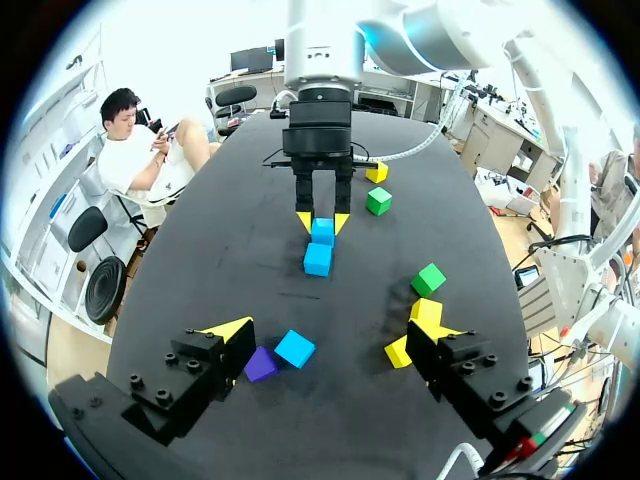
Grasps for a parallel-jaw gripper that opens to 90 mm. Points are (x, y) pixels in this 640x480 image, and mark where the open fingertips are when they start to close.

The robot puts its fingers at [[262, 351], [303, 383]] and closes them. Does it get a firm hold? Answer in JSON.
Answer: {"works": false, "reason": "slips"}

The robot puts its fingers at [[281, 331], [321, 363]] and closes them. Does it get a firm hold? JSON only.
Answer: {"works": true}

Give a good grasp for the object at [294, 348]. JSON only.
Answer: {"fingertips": [[278, 337], [317, 364]]}

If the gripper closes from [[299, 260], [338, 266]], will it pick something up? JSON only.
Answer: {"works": true}

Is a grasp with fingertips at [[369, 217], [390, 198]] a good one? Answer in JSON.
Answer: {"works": true}

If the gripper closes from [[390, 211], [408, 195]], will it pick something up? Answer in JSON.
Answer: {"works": false, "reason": "finger_hits_object"}

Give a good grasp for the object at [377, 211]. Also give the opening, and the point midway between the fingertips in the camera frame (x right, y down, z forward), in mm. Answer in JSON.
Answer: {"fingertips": [[359, 203], [394, 206]], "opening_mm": 62, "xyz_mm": [81, -66, 345]}

